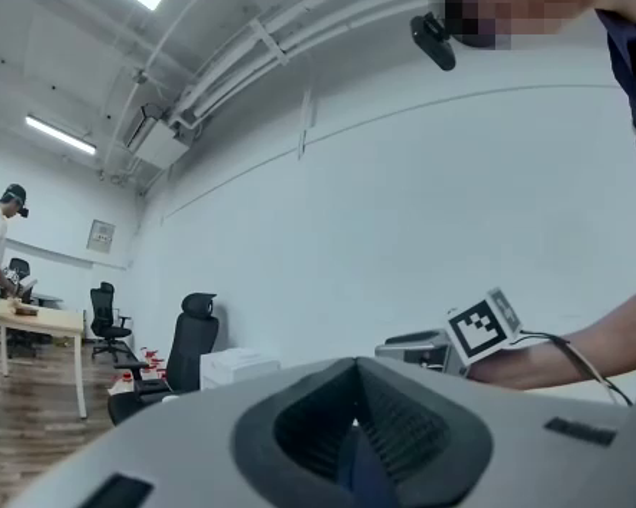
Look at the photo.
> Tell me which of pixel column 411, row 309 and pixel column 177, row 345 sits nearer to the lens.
Pixel column 411, row 309
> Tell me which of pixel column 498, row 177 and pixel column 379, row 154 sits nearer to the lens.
Pixel column 498, row 177
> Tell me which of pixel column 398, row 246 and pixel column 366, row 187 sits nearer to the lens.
Pixel column 398, row 246
